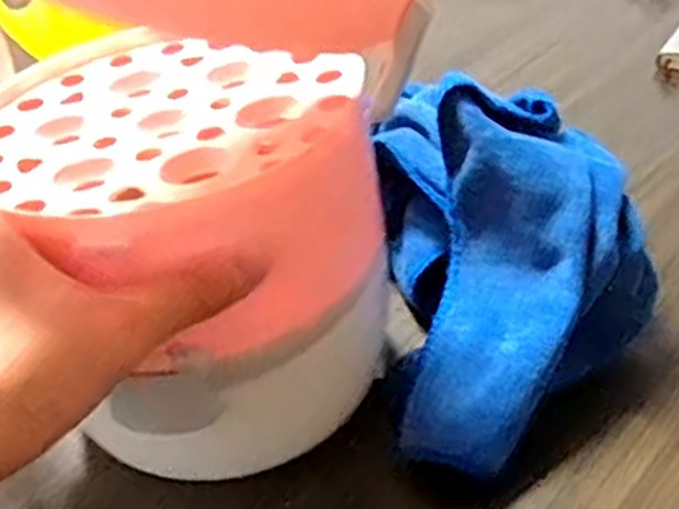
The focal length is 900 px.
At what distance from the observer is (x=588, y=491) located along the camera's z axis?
15.12 inches

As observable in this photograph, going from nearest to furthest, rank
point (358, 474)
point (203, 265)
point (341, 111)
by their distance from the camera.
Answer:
point (203, 265)
point (341, 111)
point (358, 474)

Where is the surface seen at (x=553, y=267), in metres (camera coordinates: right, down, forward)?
(0.097, 0.006, 0.407)

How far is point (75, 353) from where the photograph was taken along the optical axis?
0.895ft

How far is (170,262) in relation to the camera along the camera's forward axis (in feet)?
0.997

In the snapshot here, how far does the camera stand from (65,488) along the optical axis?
413 millimetres

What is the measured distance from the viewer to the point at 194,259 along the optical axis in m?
0.305

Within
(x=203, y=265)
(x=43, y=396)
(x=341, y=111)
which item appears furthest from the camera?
(x=341, y=111)

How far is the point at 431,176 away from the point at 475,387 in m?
0.125

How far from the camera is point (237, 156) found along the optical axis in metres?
0.343

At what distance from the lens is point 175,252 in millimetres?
305

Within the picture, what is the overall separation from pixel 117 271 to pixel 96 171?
0.217ft

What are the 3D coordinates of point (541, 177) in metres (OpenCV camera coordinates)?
(0.093, -0.035, 0.411)

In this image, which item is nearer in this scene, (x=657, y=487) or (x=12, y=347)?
(x=12, y=347)

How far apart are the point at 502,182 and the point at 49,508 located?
25.5 cm

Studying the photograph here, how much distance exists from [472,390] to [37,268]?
0.194 m

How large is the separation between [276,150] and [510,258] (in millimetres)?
138

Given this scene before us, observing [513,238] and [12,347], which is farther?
[513,238]

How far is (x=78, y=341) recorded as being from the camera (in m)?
0.275

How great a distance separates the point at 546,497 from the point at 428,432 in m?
0.058

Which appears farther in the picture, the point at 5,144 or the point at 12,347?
the point at 5,144

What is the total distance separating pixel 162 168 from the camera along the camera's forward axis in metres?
0.344

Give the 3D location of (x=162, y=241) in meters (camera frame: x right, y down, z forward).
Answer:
(-0.060, -0.004, 0.305)
